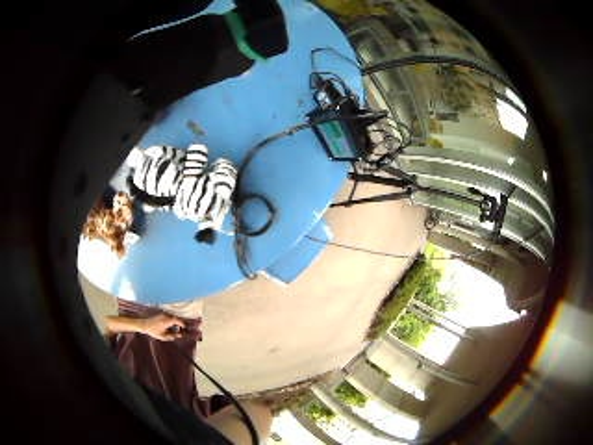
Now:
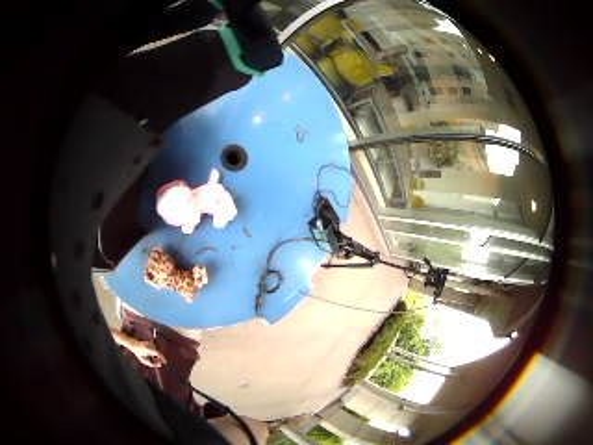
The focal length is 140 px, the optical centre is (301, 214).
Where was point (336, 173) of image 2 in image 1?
[338, 59]
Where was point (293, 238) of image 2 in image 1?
[282, 132]
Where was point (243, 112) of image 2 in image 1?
out of view
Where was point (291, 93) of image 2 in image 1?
out of view
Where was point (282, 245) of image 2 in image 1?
[265, 147]
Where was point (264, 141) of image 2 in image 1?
out of view
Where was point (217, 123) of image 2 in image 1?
out of view
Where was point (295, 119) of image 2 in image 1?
out of view
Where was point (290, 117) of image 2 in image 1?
out of view
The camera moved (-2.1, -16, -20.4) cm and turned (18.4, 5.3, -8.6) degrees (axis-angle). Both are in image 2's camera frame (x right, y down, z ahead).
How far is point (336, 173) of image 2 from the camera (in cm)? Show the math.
In image 1: (338, 59)
Lens distortion: too large to triangulate
Estimated depth ~ 60.2 cm
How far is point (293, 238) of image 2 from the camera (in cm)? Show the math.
In image 1: (282, 132)
Lens distortion: too large to triangulate
Estimated depth ~ 49.6 cm
